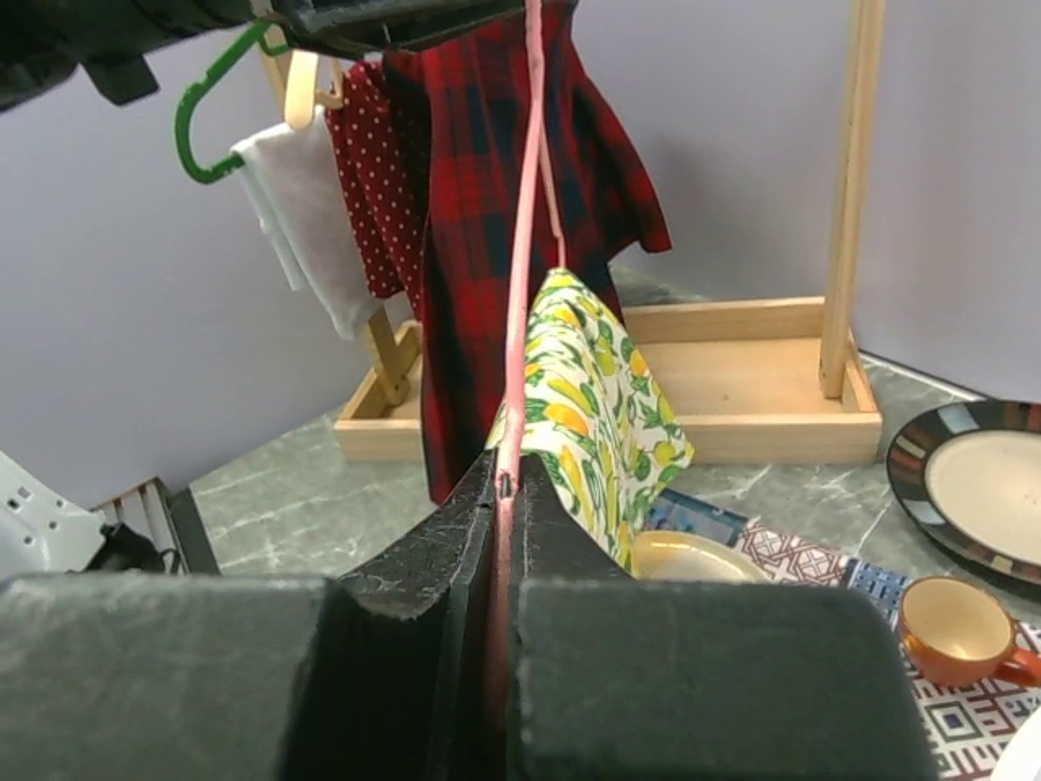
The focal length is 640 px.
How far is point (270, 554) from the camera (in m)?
0.659
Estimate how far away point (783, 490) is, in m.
0.603
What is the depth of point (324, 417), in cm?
84.8
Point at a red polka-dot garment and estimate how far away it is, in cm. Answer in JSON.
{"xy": [384, 187], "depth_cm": 54.3}
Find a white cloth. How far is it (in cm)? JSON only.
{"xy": [290, 179], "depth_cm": 55.2}
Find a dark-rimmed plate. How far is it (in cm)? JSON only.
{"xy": [960, 495], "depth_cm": 54.8}
